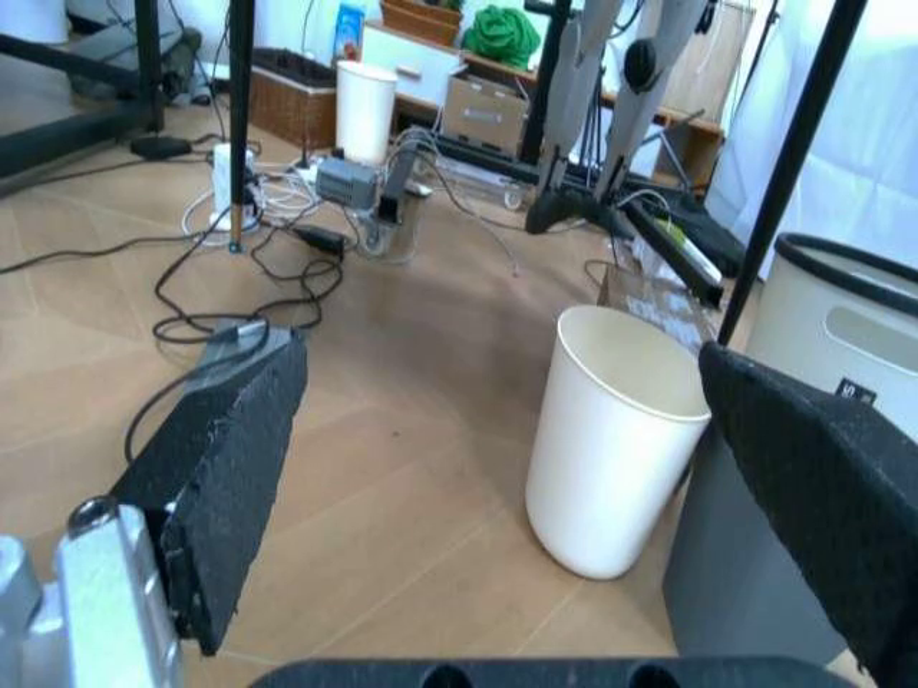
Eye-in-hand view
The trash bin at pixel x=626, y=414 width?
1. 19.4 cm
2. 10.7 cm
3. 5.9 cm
1
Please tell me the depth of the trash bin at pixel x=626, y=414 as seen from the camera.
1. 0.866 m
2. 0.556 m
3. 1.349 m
2
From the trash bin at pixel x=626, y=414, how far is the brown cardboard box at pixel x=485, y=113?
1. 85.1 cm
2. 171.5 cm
2
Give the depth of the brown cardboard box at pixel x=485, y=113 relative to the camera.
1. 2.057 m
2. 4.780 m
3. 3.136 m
1
